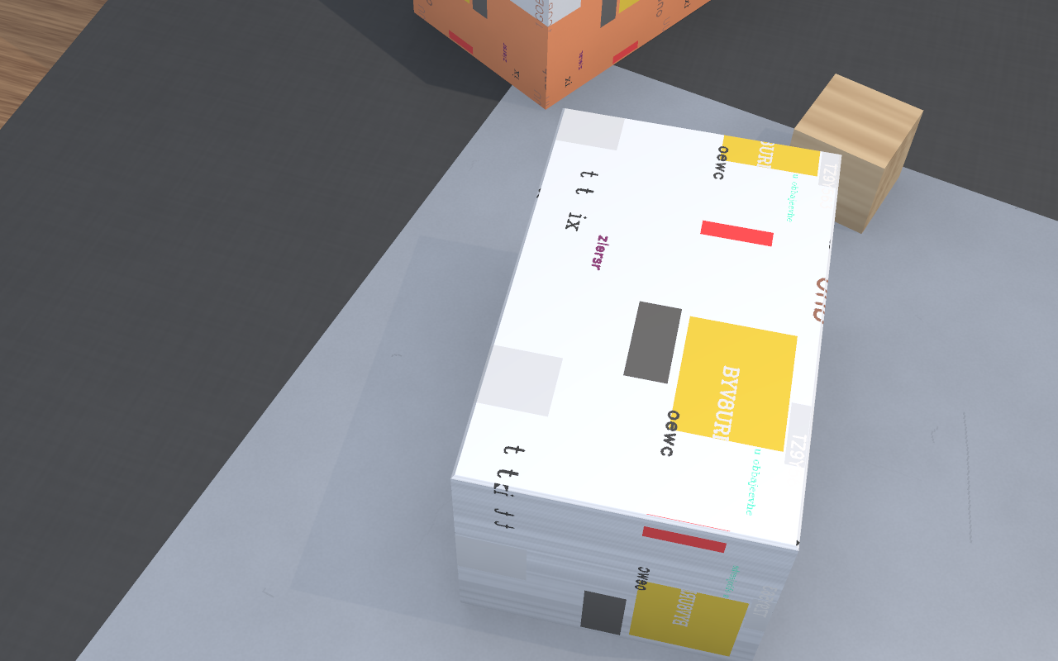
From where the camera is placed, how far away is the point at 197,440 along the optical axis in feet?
1.174

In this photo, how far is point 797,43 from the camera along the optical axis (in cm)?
46.2

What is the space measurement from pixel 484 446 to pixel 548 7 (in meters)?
0.180

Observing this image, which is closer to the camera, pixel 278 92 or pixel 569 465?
pixel 569 465

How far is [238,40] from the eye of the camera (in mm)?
459

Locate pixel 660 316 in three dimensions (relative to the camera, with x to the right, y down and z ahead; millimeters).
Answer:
(32, -4, 301)

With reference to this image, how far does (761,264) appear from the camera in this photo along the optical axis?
0.311 meters

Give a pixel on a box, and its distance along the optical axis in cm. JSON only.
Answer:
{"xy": [651, 388], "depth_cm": 28.8}

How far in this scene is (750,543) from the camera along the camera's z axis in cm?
26.7

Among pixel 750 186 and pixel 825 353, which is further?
pixel 825 353

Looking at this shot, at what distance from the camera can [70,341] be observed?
1.240 feet

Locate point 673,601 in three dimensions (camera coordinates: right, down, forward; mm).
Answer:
(35, 65, 298)

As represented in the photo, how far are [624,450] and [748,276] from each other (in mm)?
60

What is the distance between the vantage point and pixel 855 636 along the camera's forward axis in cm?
32.5

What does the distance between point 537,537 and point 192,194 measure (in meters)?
0.195

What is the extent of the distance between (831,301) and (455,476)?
16.6cm

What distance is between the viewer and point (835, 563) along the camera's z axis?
0.337 m

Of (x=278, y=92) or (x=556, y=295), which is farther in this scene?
(x=278, y=92)
